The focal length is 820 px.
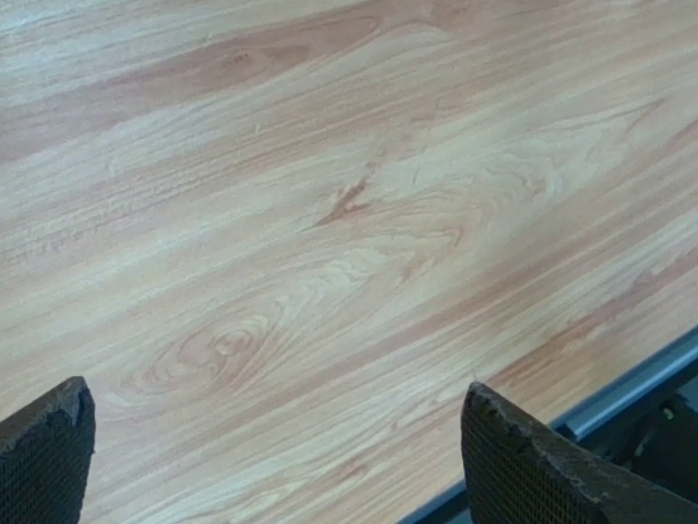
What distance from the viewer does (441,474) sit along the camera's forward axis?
43.3 centimetres

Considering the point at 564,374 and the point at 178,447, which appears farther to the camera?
the point at 564,374

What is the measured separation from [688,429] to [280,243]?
14.49 inches

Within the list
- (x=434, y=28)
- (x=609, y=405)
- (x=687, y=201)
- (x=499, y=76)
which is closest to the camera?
(x=434, y=28)

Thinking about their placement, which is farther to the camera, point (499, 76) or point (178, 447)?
point (499, 76)

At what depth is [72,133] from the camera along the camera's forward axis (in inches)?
8.44

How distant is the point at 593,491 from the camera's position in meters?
0.10

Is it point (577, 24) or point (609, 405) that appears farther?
point (609, 405)

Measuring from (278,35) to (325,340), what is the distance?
125 mm

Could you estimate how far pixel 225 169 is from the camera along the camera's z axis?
0.25 m

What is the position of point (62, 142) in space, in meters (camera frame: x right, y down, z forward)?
(-0.077, -0.032, 0.213)

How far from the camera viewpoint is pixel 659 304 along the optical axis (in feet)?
1.66

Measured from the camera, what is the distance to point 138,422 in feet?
0.91

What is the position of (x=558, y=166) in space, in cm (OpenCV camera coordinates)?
(9.1, -4.2, 37.0)

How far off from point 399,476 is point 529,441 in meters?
0.30

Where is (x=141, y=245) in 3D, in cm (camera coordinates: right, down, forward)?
(-6.3, -0.5, 24.6)

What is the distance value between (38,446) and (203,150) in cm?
14.7

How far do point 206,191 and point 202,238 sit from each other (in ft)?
0.05

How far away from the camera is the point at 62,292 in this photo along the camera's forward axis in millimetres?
234

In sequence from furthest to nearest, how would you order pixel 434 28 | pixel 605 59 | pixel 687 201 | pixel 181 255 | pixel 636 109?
pixel 687 201, pixel 636 109, pixel 605 59, pixel 434 28, pixel 181 255

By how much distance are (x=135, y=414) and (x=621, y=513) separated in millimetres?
213

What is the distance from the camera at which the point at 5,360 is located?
231mm

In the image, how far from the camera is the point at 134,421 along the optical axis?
0.28 metres
